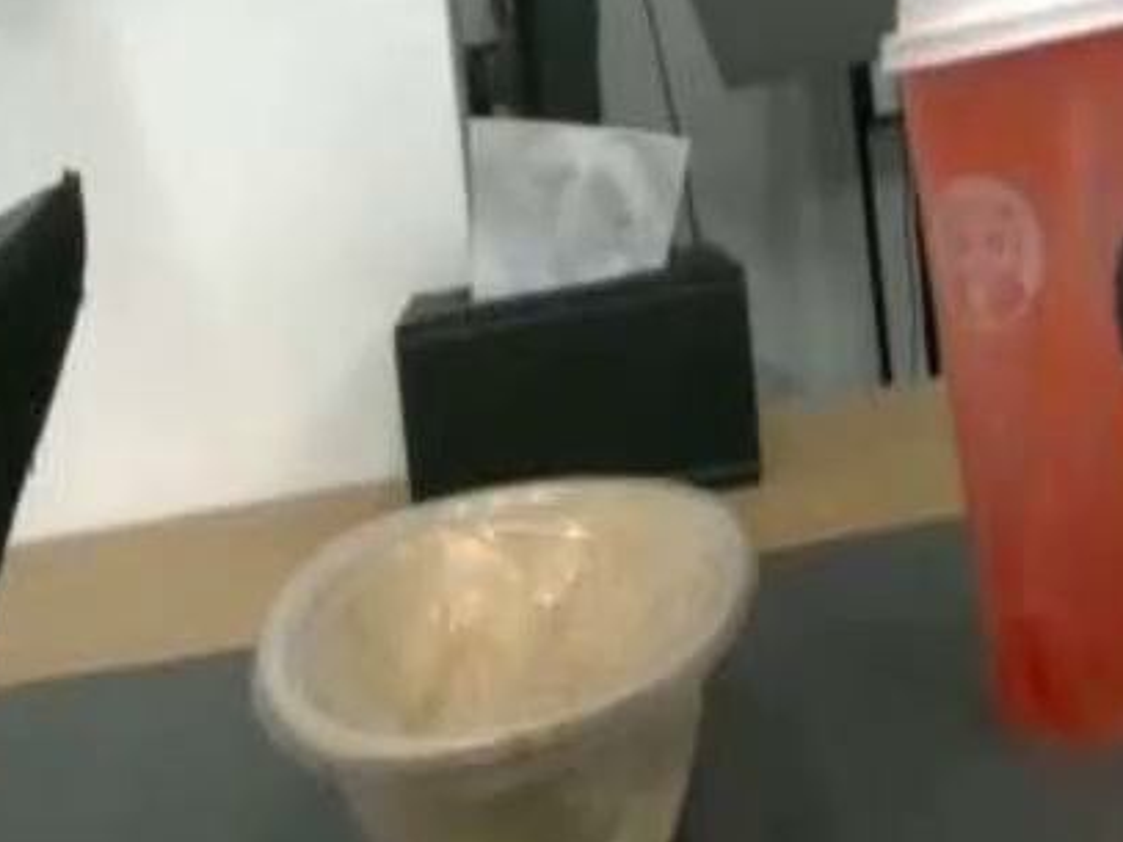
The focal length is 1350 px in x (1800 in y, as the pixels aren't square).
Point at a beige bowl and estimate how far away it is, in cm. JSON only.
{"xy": [489, 663], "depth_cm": 47.2}
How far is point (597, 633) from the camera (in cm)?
46.8
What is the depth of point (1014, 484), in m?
0.424
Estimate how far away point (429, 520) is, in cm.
49.8
